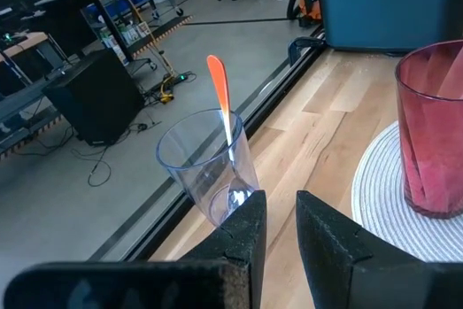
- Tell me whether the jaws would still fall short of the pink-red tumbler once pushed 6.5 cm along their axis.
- Yes
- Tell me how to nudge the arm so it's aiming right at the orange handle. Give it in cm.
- That's 4.4 cm left and 2.4 cm up.
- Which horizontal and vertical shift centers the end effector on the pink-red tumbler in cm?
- 13.3 cm right and 0.7 cm up.
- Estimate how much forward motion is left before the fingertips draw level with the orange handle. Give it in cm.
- Something like 17.9 cm.
